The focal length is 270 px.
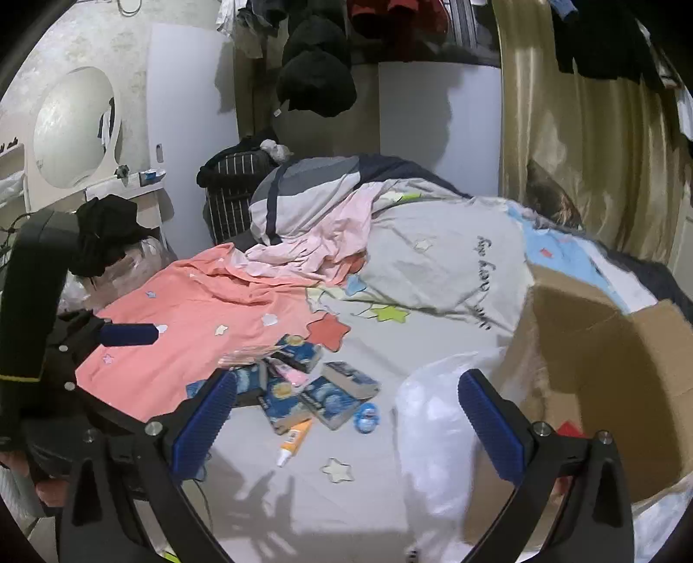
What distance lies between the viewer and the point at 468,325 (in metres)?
0.421

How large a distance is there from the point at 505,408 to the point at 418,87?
4.406ft

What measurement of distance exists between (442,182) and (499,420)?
0.751m

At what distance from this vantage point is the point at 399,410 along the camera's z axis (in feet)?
0.852

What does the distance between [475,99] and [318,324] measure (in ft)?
3.923

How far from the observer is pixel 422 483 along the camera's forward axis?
195 millimetres

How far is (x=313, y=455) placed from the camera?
0.237 metres

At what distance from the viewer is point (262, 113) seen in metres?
1.217

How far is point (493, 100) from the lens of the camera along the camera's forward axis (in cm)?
81.1

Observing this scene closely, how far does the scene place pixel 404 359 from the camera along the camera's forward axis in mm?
359

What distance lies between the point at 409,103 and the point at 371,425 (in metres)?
1.296

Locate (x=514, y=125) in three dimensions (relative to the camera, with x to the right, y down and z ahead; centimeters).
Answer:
(73.9, -74.6, 81.0)

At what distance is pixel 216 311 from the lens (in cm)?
46.4

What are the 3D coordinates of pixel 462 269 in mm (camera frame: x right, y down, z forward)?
(222, -50, 471)

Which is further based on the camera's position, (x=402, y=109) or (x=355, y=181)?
(x=402, y=109)

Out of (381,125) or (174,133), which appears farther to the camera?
(381,125)

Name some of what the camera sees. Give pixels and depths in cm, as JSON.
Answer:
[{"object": "tube", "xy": [295, 441], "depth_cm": 25.1}, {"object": "dark striped basket", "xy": [230, 191], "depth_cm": 87.1}]

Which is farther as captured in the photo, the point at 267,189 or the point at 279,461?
the point at 267,189
